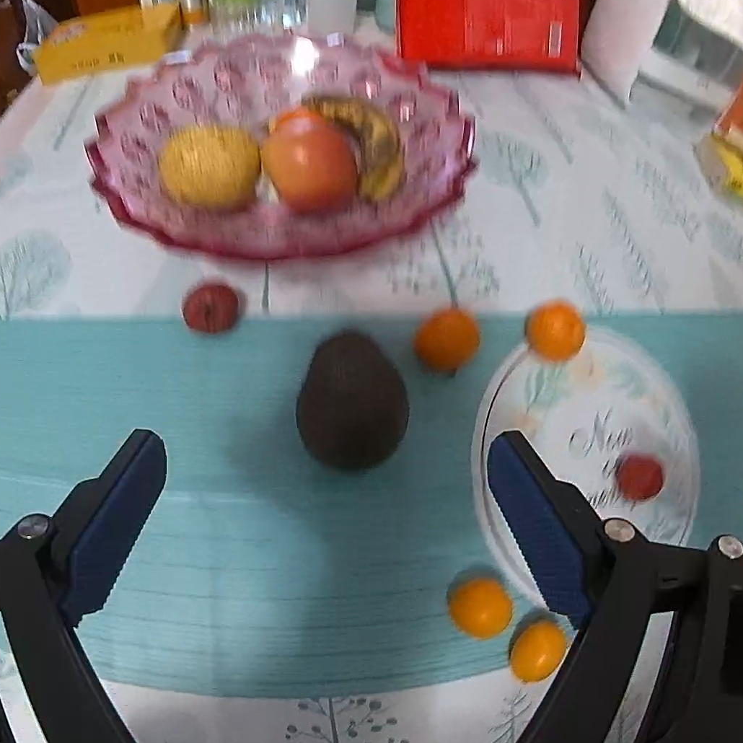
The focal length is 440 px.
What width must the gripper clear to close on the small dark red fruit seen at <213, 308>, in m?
About 0.039 metres.

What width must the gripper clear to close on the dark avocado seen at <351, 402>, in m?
About 0.056 metres.

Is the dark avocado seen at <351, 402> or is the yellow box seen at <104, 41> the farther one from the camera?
The yellow box.

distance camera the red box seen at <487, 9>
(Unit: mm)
About 391 millimetres.

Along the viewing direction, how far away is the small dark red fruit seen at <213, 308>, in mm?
About 255 millimetres.

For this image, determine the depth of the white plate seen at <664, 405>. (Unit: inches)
About 10.3 inches.

